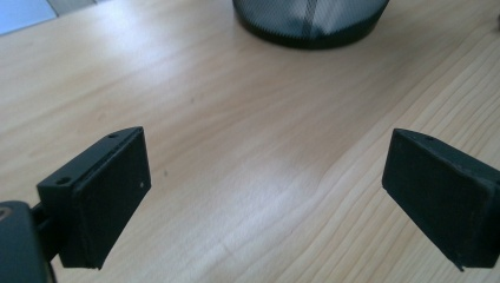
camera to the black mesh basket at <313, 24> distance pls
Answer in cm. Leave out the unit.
26.3
